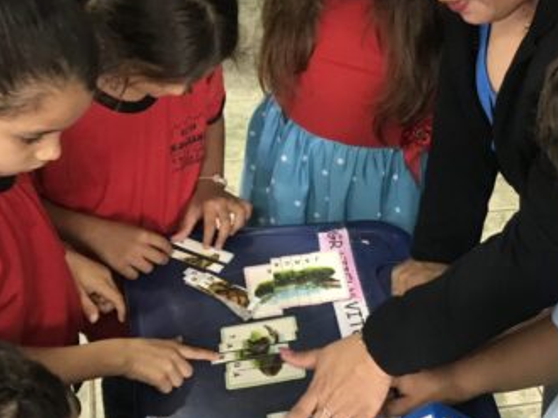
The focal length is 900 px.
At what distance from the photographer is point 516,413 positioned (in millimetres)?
2389

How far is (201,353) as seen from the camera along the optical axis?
129cm

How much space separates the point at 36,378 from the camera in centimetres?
101

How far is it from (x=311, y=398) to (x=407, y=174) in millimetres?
688

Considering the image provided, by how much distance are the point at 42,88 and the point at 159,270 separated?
1.36ft

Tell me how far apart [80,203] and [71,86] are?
44cm

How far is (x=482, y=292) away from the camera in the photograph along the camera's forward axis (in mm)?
1179

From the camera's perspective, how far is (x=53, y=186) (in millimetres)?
1582

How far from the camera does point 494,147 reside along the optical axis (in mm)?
1354

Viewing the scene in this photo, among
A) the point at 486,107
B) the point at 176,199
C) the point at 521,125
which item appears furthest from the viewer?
the point at 176,199

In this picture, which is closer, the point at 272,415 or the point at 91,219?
the point at 272,415

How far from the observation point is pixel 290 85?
1.69 m

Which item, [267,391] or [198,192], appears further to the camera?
[198,192]

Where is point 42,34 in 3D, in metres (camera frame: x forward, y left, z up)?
(1.15, 0.30, 0.22)

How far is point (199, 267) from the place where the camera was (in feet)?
4.85

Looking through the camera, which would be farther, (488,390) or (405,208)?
(405,208)

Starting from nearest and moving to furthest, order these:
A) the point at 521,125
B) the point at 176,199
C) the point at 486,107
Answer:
the point at 521,125
the point at 486,107
the point at 176,199

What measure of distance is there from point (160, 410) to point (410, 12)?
0.77 metres

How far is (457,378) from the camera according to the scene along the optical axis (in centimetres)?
123

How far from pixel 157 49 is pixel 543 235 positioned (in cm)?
63

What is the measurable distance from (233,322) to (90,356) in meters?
0.22

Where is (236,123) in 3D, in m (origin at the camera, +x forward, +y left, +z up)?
(3.44, 0.16, 0.33)

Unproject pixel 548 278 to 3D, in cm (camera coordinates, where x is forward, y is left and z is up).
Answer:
(115, -35, -9)
